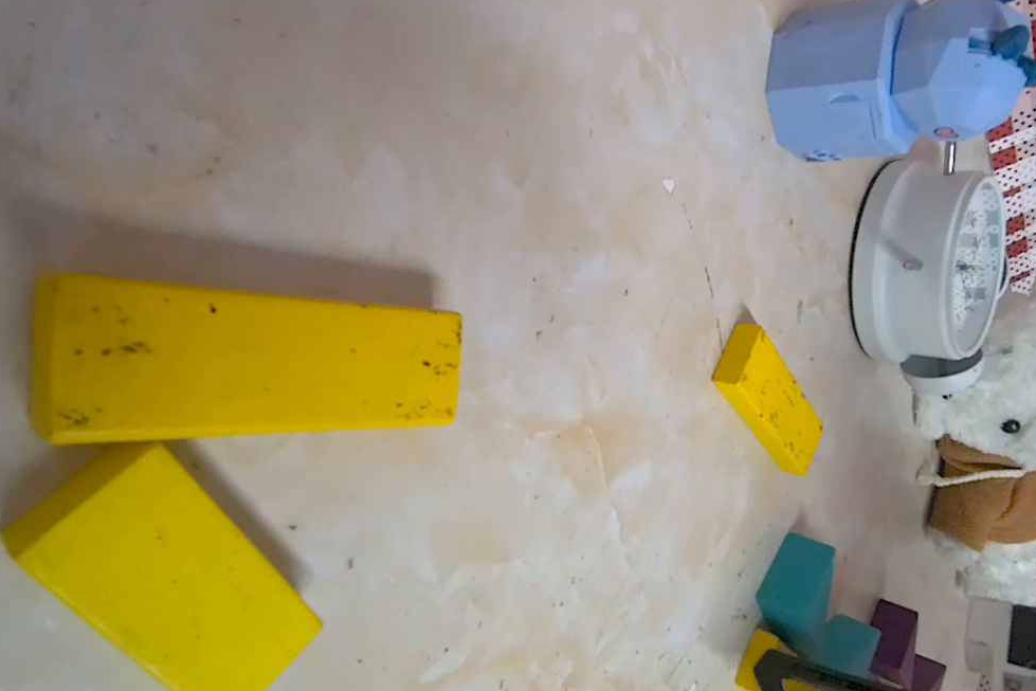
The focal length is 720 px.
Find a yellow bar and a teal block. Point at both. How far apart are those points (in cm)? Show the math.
Yellow bar: pixel (156, 363), depth: about 14.3 cm
Teal block: pixel (797, 583), depth: about 37.7 cm
Gap across the image: about 21.3 cm
Depth gap = 37.7 - 14.3 = 23.4 cm
Total distance = sqrt(gap across the image^2 + depth gap^2) = sqrt(21.3^2 + 23.4^2) = 31.6 cm
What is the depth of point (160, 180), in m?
0.15
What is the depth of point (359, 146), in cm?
18.3
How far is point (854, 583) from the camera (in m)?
0.48
